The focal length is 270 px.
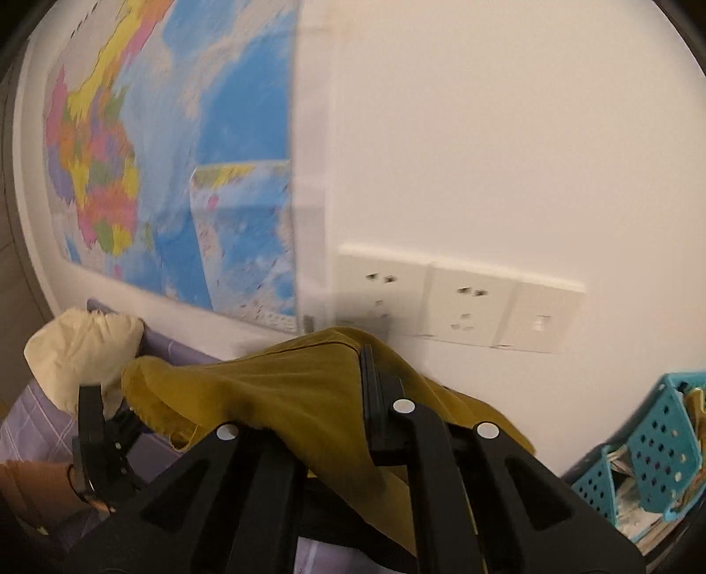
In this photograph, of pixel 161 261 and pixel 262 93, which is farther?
pixel 161 261

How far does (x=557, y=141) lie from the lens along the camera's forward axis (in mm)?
140

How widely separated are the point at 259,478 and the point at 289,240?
0.237 m

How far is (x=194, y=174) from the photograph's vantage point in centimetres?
25.1

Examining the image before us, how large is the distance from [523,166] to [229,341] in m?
0.428

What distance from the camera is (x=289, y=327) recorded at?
0.327 metres

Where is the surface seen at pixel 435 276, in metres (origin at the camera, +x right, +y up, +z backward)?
(0.072, 0.010, -0.231)

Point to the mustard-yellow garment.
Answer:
(283,398)

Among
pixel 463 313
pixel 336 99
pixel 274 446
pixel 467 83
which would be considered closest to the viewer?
pixel 274 446

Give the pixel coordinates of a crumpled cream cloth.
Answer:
(84, 353)

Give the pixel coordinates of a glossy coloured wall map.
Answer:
[177,155]

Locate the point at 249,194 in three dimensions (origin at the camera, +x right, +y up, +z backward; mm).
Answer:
(-105, 94, -251)

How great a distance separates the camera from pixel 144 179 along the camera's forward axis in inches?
10.63

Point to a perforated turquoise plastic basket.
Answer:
(653, 451)

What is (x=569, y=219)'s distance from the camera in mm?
166

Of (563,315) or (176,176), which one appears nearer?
(563,315)

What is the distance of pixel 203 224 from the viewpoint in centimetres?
28.2

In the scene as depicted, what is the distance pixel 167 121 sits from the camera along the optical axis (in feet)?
0.729

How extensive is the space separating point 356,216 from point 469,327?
0.152 m

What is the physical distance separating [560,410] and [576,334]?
16.5 centimetres

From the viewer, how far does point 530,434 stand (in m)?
0.330
